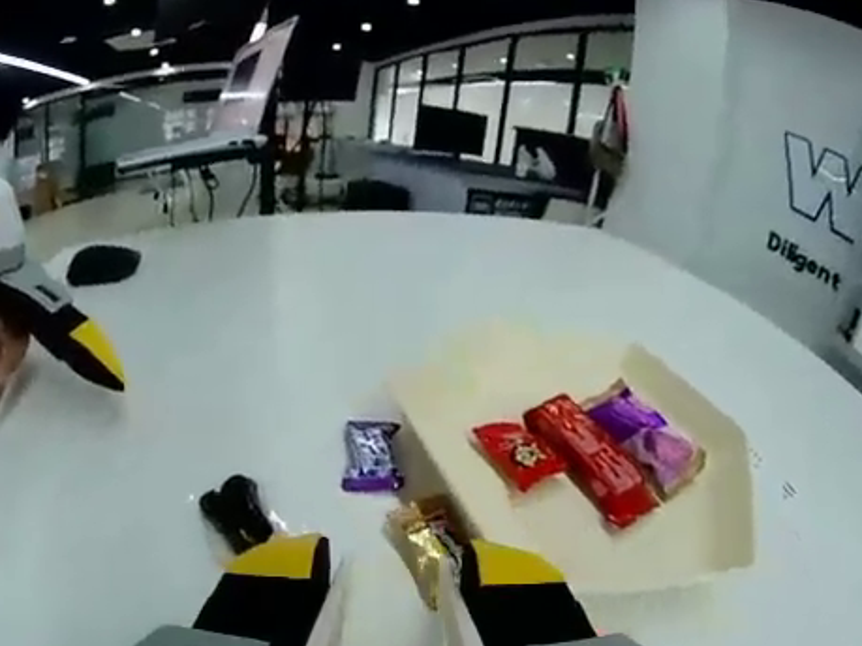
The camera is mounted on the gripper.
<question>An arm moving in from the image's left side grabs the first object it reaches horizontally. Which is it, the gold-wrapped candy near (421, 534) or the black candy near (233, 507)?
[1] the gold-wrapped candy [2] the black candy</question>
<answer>[2] the black candy</answer>
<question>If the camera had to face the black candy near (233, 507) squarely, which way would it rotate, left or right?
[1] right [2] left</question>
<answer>[2] left</answer>
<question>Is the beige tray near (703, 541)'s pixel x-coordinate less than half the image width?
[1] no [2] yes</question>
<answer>[1] no</answer>
